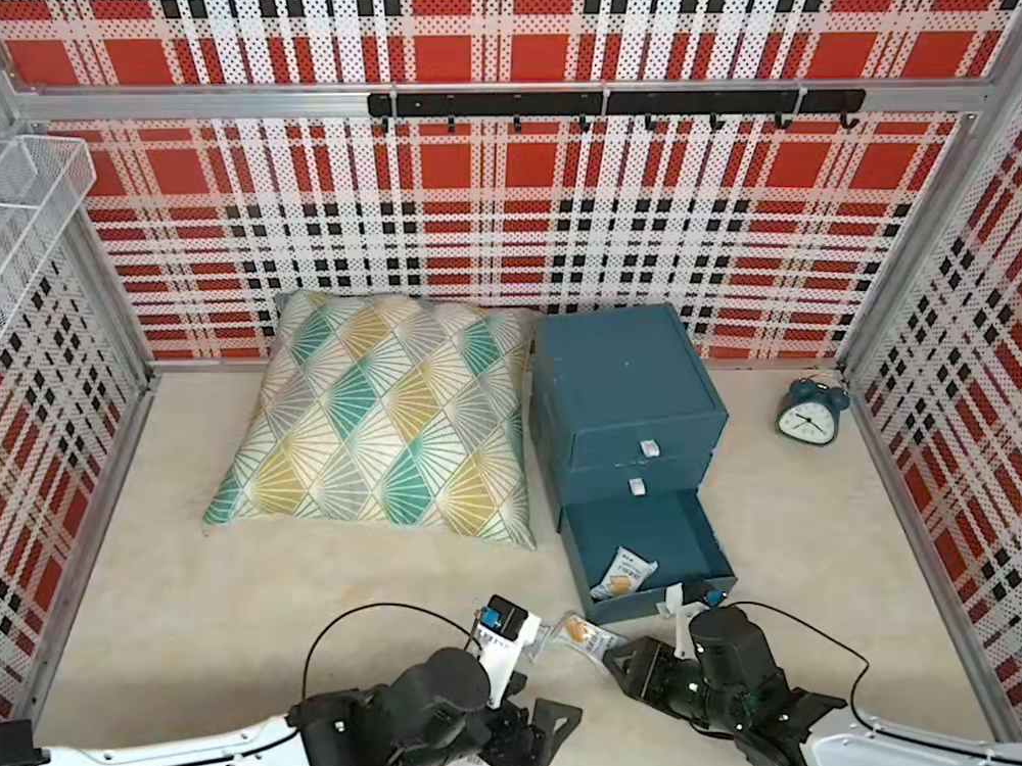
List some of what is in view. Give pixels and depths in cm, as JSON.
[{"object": "patterned green yellow pillow", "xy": [379, 411], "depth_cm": 96.2}, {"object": "teal alarm clock", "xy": [810, 411], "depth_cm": 109.8}]
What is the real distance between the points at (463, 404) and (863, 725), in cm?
57.4
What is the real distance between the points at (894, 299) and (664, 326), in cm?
43.4
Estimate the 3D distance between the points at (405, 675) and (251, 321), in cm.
82.1
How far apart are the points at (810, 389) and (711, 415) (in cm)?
29.7
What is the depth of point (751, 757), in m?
0.67
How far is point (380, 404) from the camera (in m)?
0.96
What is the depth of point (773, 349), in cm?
126.7
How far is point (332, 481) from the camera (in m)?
0.94
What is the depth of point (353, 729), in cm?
59.4
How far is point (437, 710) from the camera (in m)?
0.57
